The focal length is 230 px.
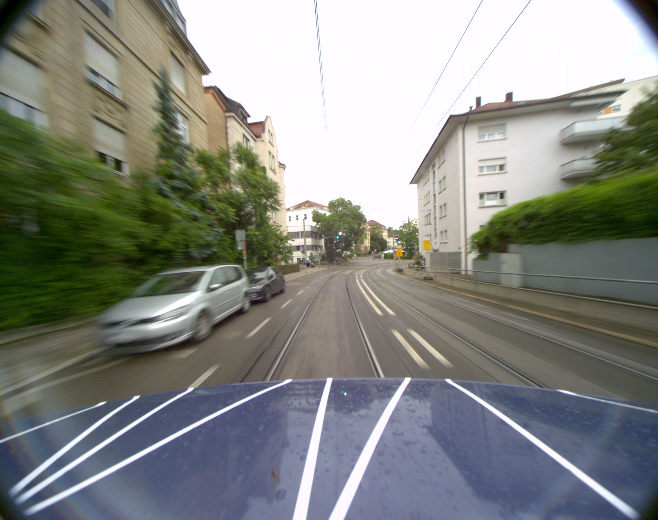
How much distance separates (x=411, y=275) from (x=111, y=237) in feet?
67.8

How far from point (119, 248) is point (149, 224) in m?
3.22

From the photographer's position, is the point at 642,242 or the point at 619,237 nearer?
the point at 642,242

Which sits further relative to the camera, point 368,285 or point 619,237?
point 368,285

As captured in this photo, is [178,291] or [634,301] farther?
[634,301]

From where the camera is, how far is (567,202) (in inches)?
306

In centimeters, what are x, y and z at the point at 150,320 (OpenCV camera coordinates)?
(-324, 104, 417)

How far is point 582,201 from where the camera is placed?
733cm

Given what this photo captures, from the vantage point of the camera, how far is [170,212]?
394 inches

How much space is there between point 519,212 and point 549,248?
2418mm

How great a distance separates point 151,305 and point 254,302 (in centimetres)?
418

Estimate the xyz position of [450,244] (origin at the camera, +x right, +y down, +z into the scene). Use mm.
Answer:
(12142, -1791, 23244)

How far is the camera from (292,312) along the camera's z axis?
25.3ft

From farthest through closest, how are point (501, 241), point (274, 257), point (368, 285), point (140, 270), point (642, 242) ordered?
point (274, 257) → point (368, 285) → point (501, 241) → point (140, 270) → point (642, 242)

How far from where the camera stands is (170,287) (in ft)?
20.3

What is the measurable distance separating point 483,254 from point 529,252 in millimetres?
3533

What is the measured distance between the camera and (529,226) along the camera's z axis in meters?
9.32

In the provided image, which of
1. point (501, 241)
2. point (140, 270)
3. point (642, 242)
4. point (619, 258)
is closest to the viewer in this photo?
point (642, 242)

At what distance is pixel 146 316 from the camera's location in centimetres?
421

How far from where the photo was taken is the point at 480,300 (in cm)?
878

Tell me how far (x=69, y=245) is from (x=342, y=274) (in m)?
21.6

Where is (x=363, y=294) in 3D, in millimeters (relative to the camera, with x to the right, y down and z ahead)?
(1596, 1559, 11232)

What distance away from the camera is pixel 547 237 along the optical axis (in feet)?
27.8
